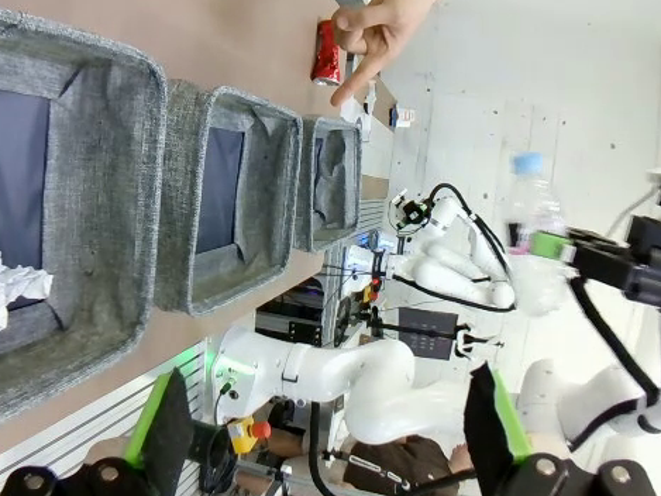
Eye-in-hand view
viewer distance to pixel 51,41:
252 millimeters
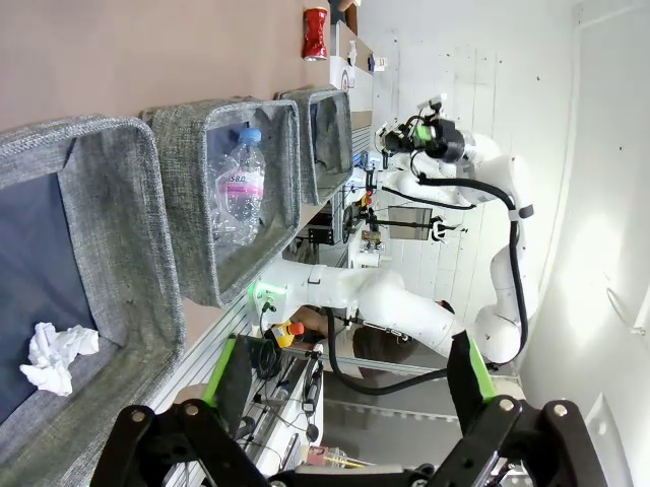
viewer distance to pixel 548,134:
2828 millimeters
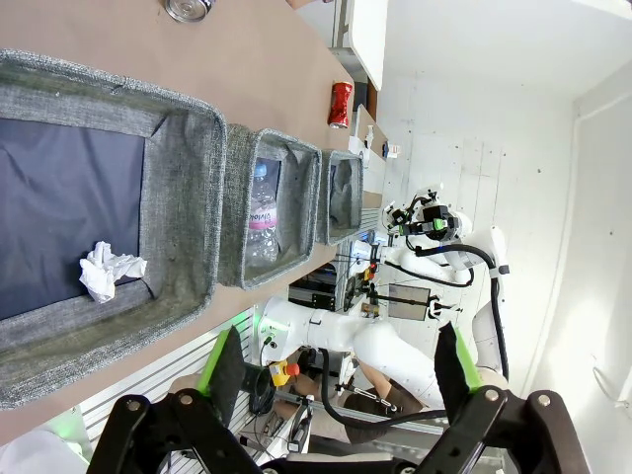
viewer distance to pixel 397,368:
889 millimeters
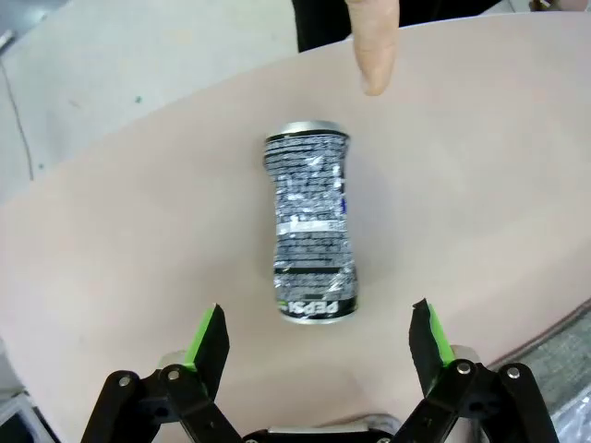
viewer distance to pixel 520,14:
207 millimeters
